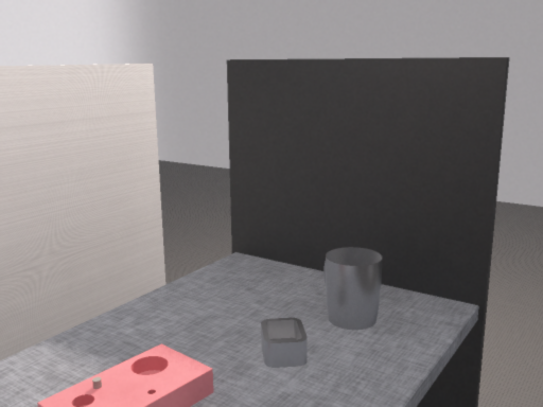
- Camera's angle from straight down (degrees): 76 deg
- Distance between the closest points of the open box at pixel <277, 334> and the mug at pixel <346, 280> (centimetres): 8 cm
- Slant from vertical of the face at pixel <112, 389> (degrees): 90 deg
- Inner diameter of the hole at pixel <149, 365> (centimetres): 5 cm
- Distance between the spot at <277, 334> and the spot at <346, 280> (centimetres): 14 cm
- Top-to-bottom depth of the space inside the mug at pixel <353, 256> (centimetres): 11 cm
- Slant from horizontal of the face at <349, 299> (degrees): 87 deg
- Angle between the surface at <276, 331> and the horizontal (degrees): 90 deg
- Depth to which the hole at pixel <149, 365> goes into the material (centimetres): 2 cm
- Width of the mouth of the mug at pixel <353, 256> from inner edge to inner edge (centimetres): 9 cm
